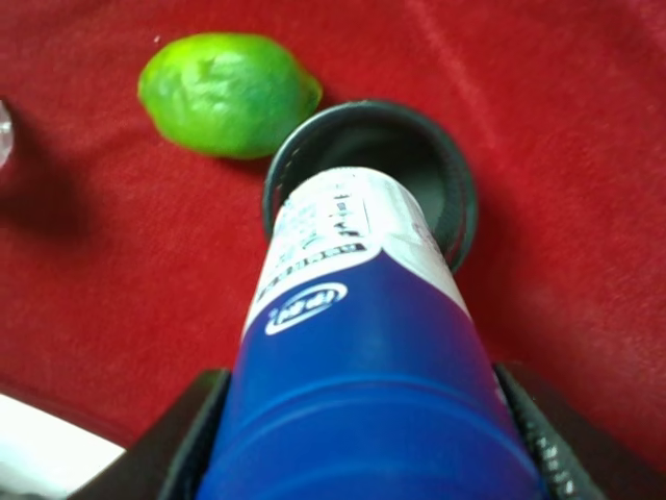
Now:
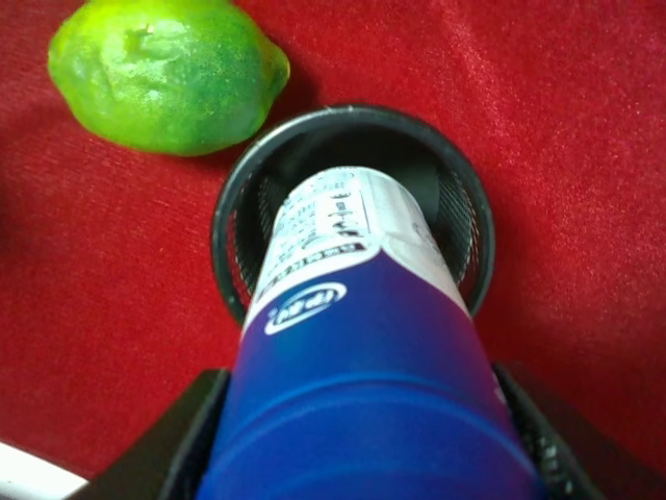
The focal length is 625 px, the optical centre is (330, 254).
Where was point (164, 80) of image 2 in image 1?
[227, 95]
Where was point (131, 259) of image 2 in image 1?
[192, 252]
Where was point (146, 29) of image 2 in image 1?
[213, 59]
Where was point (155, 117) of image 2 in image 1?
[219, 123]
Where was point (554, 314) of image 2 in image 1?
[545, 297]
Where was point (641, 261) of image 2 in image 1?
[617, 251]
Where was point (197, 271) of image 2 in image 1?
[245, 262]
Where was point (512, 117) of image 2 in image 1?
[500, 131]
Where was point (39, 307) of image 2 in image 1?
[116, 293]
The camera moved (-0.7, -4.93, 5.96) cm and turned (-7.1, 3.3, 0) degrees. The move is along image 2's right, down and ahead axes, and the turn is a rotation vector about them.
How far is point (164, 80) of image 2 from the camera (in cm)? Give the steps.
In image 1: (227, 95)
Lens distortion: small
With the camera's turn undone = (227, 95) rotated by (7.1, -3.3, 0) degrees = (185, 7)
Parallax in y = 7 − 80 = -73 px
Pixels from centre = 7 − 254 = -247 px
Depth = (focal length × move down − pixels from centre × move ahead) ÷ parallax = (625 × (-4.93) − (-247) × 5.96) ÷ (-73) = (-3081.25 − (-1472.12)) ÷ (-73) = -1609.13 ÷ (-73) = 22.0 cm
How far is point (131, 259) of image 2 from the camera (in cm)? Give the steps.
In image 1: (192, 252)
Lens distortion: small
With the camera's turn undone = (192, 252) rotated by (7.1, -3.3, 0) degrees = (152, 173)
Parallax in y = 173 − 259 = -86 px
Pixels from centre = 173 − 254 = -81 px
Depth = (focal length × move down − pixels from centre × move ahead) ÷ parallax = (625 × (-4.93) − (-81) × 5.96) ÷ (-86) = (-3081.25 − (-482.76)) ÷ (-86) = -2598.49 ÷ (-86) = 30.2 cm
